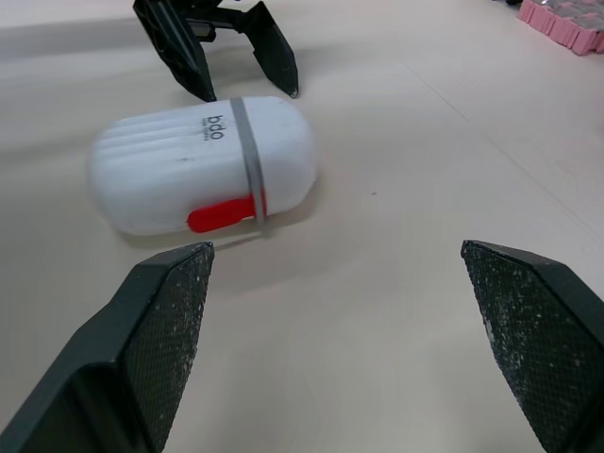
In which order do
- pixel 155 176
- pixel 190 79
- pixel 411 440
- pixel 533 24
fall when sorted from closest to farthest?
pixel 411 440
pixel 155 176
pixel 190 79
pixel 533 24

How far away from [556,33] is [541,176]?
8.75 inches

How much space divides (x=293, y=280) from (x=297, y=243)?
0.073ft

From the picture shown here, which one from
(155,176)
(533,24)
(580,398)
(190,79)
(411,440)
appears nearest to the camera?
(580,398)

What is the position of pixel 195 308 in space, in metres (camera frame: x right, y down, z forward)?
(-0.026, 0.019, 0.088)

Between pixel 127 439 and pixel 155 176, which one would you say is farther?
pixel 155 176

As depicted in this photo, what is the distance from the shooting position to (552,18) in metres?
0.349

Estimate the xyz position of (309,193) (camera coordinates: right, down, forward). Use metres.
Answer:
(0.003, -0.018, 0.200)

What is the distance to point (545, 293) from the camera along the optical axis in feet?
0.225

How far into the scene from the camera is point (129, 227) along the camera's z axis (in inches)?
6.79

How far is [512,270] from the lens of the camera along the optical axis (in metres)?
0.079

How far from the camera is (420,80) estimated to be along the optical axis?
0.979 feet

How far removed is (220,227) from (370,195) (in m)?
0.082

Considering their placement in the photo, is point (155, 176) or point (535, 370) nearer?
point (535, 370)

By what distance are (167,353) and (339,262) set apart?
11.0 cm

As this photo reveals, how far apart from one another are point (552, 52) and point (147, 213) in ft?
1.239

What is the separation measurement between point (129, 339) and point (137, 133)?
0.141 metres

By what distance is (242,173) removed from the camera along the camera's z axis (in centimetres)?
16.7

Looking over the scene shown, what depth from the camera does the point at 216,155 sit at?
165 millimetres

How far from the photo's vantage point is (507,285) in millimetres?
82

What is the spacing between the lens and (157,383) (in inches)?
2.57

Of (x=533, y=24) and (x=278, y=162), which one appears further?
(x=533, y=24)

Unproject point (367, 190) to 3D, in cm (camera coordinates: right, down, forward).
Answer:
(3.5, -2.0, 20.4)
